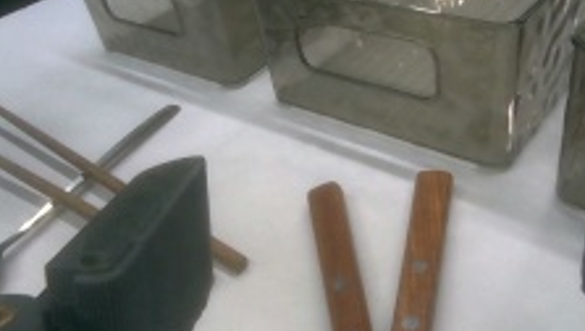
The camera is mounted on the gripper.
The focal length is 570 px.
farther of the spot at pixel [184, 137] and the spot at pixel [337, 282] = spot at pixel [184, 137]
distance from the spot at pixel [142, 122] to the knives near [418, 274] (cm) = 21.5
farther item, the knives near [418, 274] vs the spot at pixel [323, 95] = spot at pixel [323, 95]
